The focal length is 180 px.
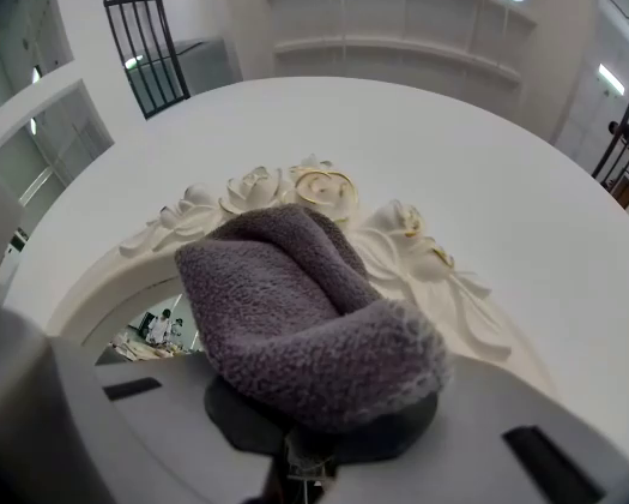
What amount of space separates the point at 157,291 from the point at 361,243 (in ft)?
0.651

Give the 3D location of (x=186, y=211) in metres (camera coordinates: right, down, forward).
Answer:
(-0.106, -0.032, 0.131)

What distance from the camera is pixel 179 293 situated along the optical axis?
163 millimetres

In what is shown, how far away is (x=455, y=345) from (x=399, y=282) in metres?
0.045

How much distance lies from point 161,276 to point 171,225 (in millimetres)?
52

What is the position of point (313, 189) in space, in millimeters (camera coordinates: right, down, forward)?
(-1, -39, 108)

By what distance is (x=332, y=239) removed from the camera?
0.087 m

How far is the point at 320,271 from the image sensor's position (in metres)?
0.079

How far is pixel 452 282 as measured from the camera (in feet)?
0.278

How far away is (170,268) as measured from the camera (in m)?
0.138

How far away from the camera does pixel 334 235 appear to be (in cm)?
8.9

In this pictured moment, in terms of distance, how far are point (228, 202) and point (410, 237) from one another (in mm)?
125

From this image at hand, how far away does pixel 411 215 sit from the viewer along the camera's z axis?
0.097m

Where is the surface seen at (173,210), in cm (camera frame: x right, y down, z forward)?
(-12.1, -3.3, 13.2)

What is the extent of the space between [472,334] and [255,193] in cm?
15.5

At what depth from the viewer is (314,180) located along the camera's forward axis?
0.111 m

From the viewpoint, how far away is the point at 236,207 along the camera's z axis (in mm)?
123
